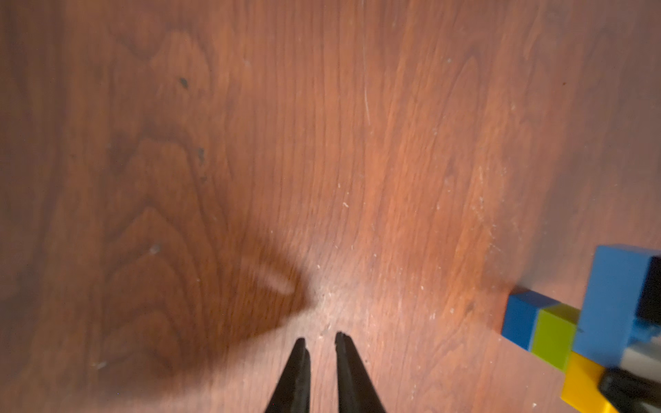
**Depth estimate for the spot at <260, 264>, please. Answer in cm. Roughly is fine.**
10

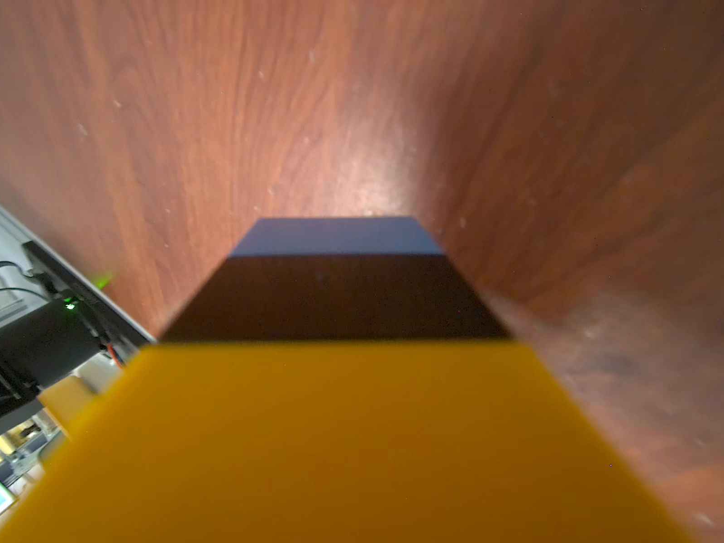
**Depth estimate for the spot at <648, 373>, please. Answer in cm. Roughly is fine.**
8

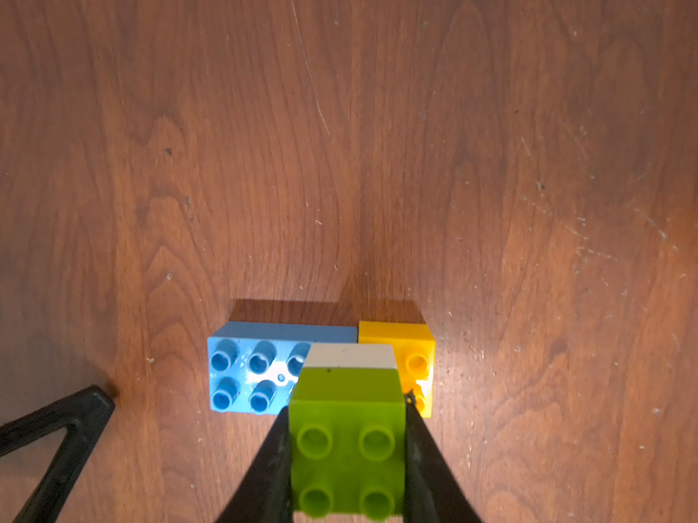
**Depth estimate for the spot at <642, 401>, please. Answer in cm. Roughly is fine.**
14

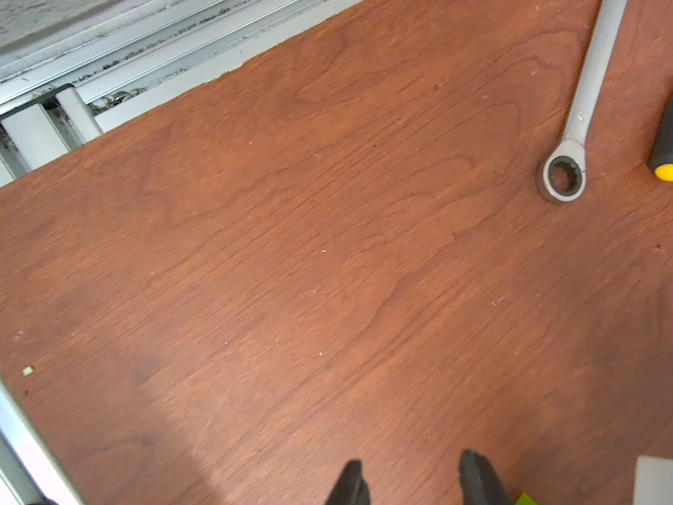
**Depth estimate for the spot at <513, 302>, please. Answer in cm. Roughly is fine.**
25

